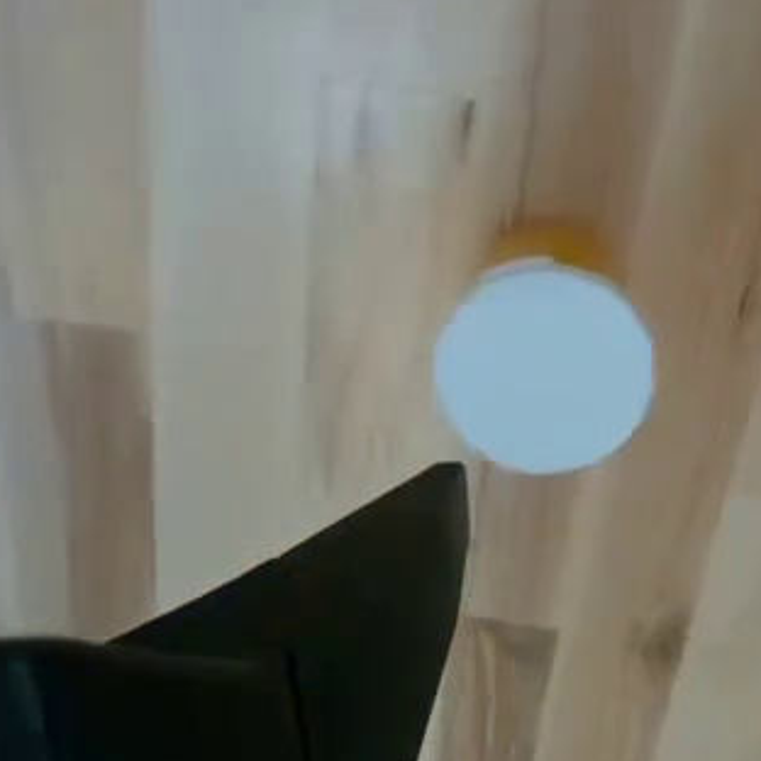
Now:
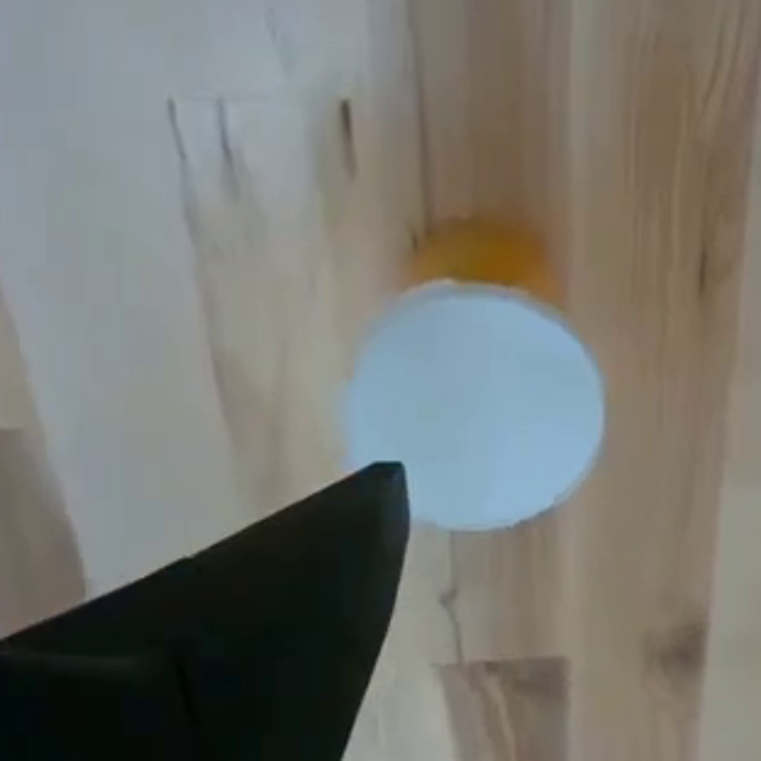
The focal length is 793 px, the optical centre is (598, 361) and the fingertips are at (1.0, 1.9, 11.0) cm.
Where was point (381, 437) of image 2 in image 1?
[463, 379]
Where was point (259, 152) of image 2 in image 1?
[389, 131]
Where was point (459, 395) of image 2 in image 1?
[535, 354]
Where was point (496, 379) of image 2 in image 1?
[568, 346]
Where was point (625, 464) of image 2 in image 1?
[647, 458]
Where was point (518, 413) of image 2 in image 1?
[580, 377]
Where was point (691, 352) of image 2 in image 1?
[721, 371]
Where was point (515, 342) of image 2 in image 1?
[588, 323]
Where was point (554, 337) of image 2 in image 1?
[624, 323]
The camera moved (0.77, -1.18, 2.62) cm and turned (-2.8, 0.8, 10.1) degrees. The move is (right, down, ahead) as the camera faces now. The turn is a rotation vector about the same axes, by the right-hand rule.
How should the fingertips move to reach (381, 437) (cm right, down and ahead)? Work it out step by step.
In image 1: (463, 379)
Lens distortion: small
With the camera's turn undone = (463, 379) rotated by (2.8, -0.8, -10.1) degrees = (454, 365)
Shift in x = 454 - 381 = 73 px
Pixels from centre = 454 - 598 = -144 px
Depth = (focal length · move right - pixels from centre · move ahead) / shift = (793 · 0.77 - (-144) · 2.62) / 73 = (610.61 - (-377.28)) / 73 = 987.89 / 73 = 13.5 cm
Right of the camera = (x - centre x) · depth / focal length = (381 - 598) · 13.5 / 793 = -3.7 cm
Down from the camera = (y - centre y) · depth / focal length = (437 - 361) · 13.5 / 793 = 1.3 cm
From the fingertips = (right, down, depth) - fingertips = (-3.7, 1.3, 13.5) - (1.0, 1.9, 11.0) = (-4.7, -0.6, 2.5) cm
Would the fingertips close on that exact spot? no
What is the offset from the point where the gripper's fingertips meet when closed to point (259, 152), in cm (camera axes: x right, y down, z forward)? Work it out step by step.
In image 1: (389, 131)
Lens distortion: small
With the camera's turn undone = (389, 131) rotated by (2.8, -0.8, -10.1) degrees = (333, 130)
Shift in x = 333 - 259 = 74 px
Pixels from centre = 333 - 598 = -265 px
Depth = (focal length · move right - pixels from centre · move ahead) / shift = (793 · 0.77 - (-265) · 2.62) / 74 = (610.61 - (-694.3)) / 74 = 1304.91 / 74 = 17.6 cm
Right of the camera = (x - centre x) · depth / focal length = (259 - 598) · 17.6 / 793 = -7.5 cm
Down from the camera = (y - centre y) · depth / focal length = (152 - 361) · 17.6 / 793 = -4.6 cm
From the fingertips = (right, down, depth) - fingertips = (-7.5, -4.6, 17.6) - (1.0, 1.9, 11.0) = (-8.5, -6.5, 6.6) cm
Would the fingertips close on that exact spot? no
